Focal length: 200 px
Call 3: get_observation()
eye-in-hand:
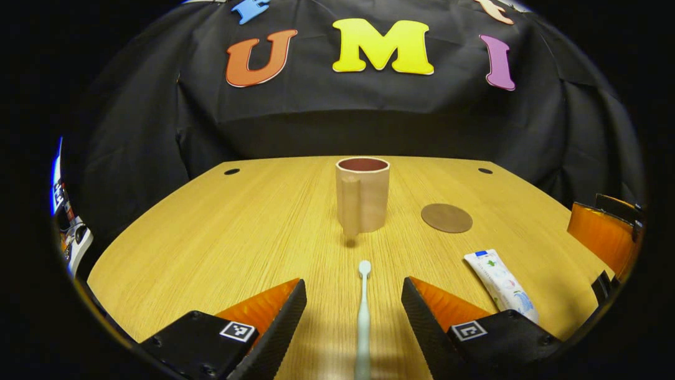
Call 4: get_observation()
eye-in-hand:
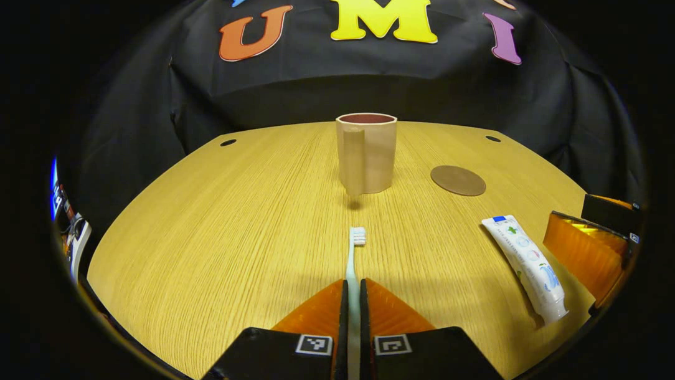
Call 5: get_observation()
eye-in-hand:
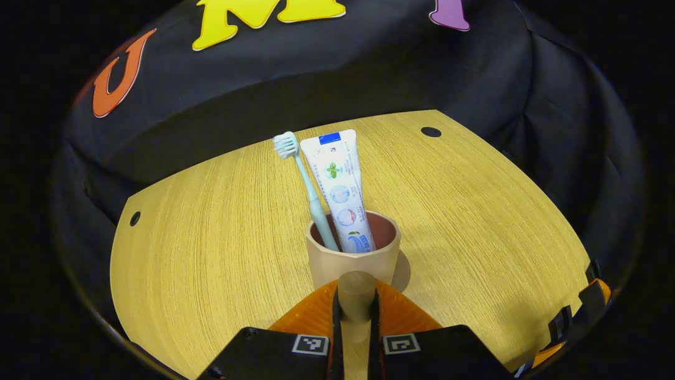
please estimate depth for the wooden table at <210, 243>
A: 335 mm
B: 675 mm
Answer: A
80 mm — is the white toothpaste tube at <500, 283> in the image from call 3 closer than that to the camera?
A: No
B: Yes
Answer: A
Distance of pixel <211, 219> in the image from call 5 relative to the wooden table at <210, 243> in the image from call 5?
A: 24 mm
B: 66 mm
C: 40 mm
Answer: B
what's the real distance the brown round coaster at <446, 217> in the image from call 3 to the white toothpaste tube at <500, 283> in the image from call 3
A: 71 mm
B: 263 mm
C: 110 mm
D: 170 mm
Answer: D
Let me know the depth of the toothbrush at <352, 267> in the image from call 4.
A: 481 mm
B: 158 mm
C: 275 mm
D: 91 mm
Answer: B
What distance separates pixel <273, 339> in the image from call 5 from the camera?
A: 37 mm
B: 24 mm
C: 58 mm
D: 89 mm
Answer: C
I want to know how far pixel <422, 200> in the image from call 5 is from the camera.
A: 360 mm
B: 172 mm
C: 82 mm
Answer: A
